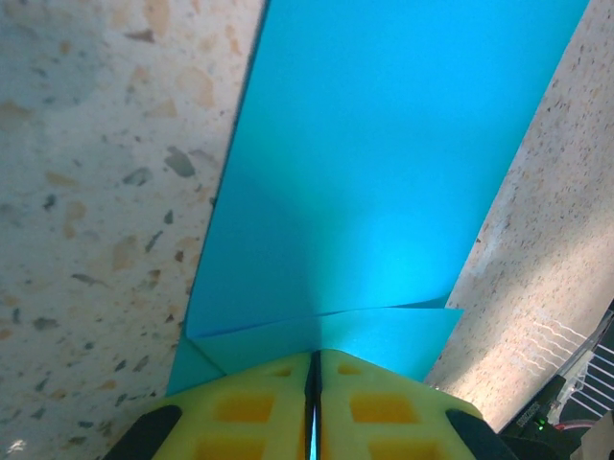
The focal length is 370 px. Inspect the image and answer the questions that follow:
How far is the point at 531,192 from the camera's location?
0.14m

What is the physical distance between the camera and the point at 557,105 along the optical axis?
0.412ft

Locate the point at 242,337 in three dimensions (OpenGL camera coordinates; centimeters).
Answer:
(-1.3, -2.2, -7.5)

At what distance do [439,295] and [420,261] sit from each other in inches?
1.00

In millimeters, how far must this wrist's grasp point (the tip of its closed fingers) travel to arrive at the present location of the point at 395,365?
46

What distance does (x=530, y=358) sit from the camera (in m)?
0.28

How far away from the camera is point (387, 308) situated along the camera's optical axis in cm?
10.8

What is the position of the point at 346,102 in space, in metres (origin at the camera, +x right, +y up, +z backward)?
(0.007, 0.023, -0.068)

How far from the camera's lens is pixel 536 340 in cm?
27.0

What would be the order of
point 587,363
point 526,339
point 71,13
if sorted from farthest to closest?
point 587,363
point 526,339
point 71,13

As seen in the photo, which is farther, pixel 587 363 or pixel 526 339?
pixel 587 363

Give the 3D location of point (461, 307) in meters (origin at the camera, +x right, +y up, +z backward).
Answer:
(0.060, -0.030, -0.145)

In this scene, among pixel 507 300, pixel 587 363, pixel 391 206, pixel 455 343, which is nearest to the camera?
pixel 391 206

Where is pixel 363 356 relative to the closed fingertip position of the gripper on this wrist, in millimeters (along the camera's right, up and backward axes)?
(15, -3, -16)

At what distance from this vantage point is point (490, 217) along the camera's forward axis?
127 millimetres

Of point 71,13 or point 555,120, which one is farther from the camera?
point 555,120

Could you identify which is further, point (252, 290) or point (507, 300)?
point (507, 300)

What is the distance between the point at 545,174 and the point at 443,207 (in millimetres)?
68

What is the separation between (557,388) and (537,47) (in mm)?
441

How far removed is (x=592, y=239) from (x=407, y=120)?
0.789 ft

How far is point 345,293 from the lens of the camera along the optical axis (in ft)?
0.30

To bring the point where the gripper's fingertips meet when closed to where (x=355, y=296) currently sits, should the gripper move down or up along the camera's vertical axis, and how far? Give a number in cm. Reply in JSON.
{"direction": "up", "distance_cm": 1.7}

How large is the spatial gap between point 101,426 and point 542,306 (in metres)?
0.25

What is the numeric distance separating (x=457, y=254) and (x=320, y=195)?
6.9 centimetres

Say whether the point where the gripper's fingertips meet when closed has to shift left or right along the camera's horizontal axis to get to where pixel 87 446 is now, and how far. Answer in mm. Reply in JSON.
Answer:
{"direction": "left", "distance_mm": 38}

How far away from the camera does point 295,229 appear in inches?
2.89

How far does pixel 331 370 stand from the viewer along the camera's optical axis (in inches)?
2.99
